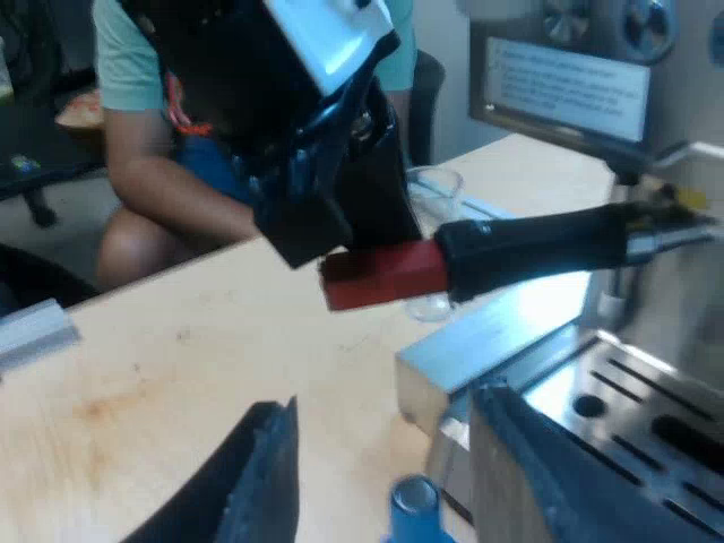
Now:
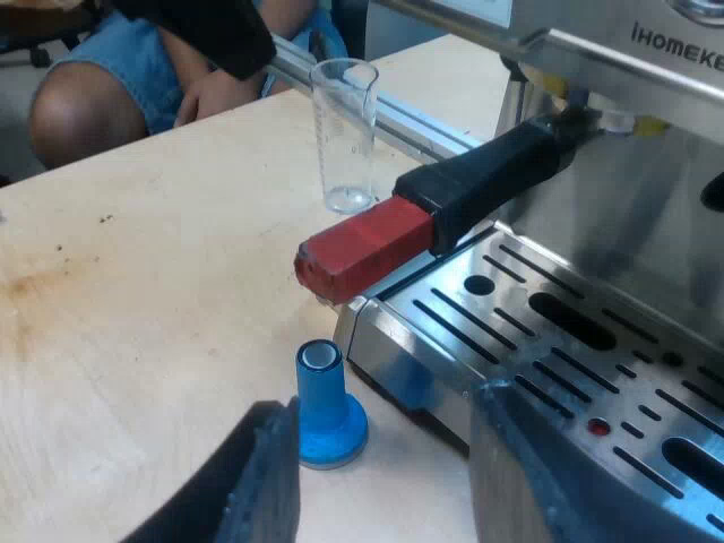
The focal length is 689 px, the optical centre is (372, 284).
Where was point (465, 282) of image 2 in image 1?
[574, 404]
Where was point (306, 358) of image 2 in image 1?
[400, 499]
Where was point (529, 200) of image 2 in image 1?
[639, 307]
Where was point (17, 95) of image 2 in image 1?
[99, 203]
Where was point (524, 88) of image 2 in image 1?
[631, 191]
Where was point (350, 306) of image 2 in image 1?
[442, 430]
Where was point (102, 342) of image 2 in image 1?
[177, 471]
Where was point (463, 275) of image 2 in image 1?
[570, 395]
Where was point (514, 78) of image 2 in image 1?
[620, 183]
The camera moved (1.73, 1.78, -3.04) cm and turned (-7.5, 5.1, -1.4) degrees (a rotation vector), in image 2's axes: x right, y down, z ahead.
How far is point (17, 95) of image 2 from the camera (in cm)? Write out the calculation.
Match in image 1: (99, 203)
Lens distortion: small
Without the rotation = (99, 203) rotated by (7.5, -5.1, 1.4) degrees = (20, 96)
Parallax in x = 20 - 17 = 3 px, too small to triangulate
Depth: about 213.9 cm
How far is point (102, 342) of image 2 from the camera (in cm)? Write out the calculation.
Match in image 1: (177, 471)
Lens distortion: small
Without the rotation = (177, 471) rotated by (7.5, -5.1, 1.4) degrees = (111, 375)
Parallax in y = 375 - 342 = 33 px
Pixels from centre = 375 - 284 = 91 px
Depth = (focal length * move down - pixels from centre * move ahead) / parallax = (689 * 1.78 - 91 * (-3.04)) / 33 = (1226.42 - (-276.64)) / 33 = 1503.06 / 33 = 45.5 cm
